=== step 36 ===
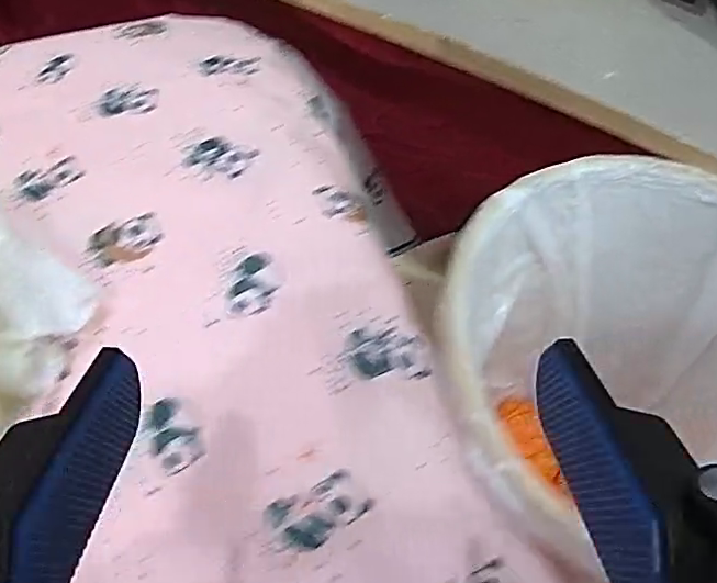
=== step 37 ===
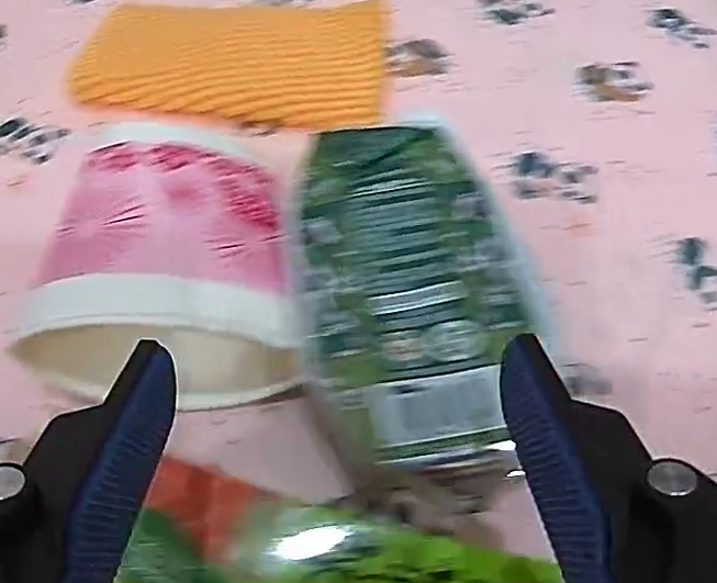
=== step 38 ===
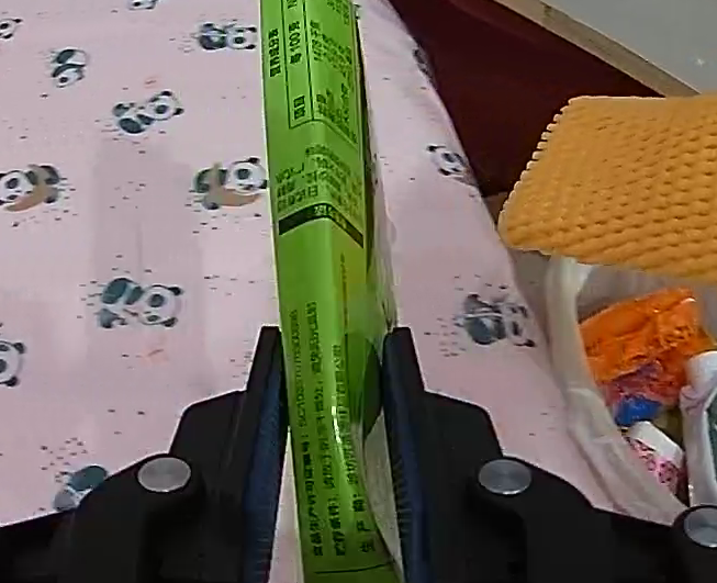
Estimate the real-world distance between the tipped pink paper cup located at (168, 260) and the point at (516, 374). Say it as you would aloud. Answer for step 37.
Four inches.

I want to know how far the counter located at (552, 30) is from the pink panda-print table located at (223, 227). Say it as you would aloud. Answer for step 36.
Eleven inches.

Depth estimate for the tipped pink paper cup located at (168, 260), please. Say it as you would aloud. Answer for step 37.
Seven inches.

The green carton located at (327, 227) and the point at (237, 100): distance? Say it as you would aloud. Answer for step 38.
Ten inches.

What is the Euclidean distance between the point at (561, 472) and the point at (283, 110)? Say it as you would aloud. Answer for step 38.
Eight inches.

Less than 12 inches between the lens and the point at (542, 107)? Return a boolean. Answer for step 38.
False

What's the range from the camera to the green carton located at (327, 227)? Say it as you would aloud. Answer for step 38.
Five inches.

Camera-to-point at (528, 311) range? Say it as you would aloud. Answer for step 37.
Seven inches.

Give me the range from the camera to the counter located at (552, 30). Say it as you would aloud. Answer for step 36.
Seventeen inches.

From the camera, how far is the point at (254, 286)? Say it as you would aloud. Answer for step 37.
Seven inches.

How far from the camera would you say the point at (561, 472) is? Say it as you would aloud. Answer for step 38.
Ten inches.

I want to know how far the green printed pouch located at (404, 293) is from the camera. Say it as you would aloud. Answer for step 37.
Seven inches.

